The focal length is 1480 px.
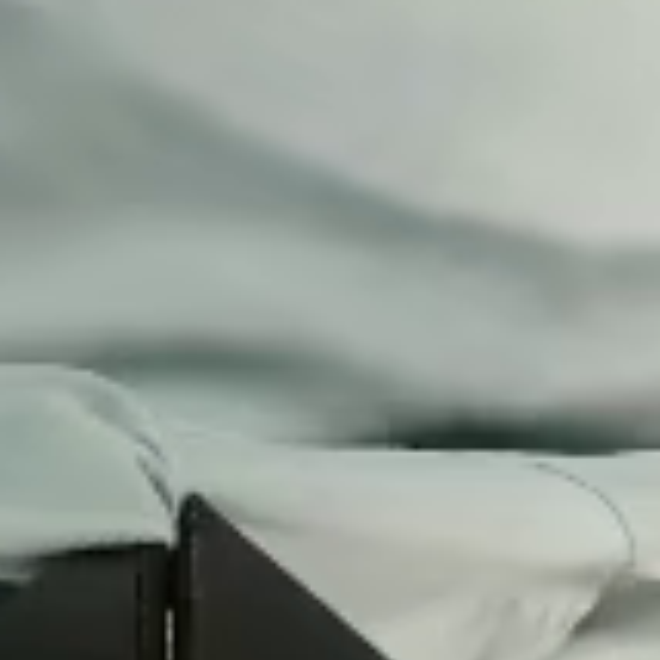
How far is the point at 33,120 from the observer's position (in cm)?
24.8

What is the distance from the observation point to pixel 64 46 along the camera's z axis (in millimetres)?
248

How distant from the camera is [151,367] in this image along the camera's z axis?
27.5cm

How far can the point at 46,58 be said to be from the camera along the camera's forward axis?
0.807 feet
